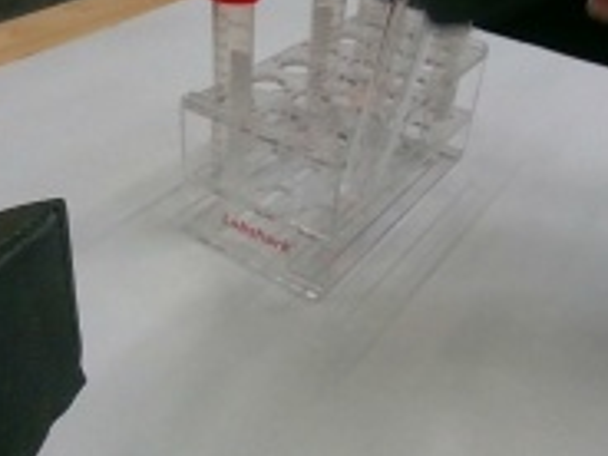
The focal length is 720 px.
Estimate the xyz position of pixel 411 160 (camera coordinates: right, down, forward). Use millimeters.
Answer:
(59, -37, 388)

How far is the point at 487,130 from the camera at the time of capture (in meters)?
0.453

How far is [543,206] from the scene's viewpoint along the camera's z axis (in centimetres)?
38.7

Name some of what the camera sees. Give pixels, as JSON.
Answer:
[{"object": "clear plastic rack", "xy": [282, 242]}]

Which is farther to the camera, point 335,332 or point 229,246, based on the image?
point 229,246

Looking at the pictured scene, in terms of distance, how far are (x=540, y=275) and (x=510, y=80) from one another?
0.218 metres

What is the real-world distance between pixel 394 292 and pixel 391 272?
0.045 feet

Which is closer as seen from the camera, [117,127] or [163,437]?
[163,437]

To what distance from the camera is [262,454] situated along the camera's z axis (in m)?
0.254

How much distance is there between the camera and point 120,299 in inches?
12.25

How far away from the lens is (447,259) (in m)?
0.346

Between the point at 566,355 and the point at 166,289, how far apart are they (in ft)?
0.570

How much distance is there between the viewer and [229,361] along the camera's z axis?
0.941 ft

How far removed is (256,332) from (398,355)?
0.059 m

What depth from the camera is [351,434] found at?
0.862ft

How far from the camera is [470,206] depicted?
38.3cm

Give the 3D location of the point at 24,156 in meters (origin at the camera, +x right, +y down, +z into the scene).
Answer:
(-0.148, -0.038, 0.391)

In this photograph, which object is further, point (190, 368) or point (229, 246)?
point (229, 246)
